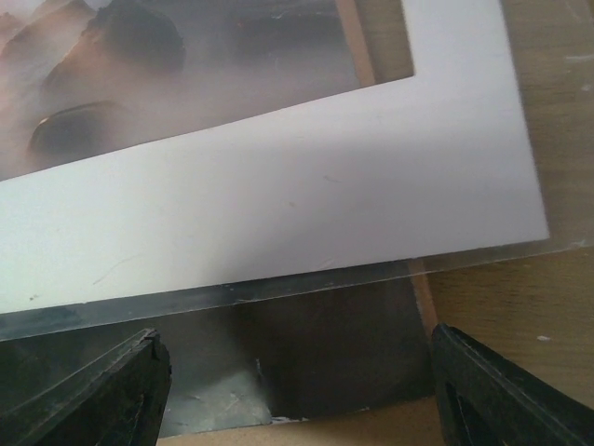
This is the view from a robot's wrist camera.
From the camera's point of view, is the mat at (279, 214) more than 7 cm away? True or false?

true

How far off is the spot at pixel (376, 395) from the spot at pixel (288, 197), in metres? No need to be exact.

about 0.06 m

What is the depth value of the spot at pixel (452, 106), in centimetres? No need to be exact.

about 10 cm

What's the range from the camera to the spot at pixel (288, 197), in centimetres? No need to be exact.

about 11 cm

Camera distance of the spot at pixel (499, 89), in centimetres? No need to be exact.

about 10 cm

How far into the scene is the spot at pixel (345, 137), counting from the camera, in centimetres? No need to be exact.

about 10 cm

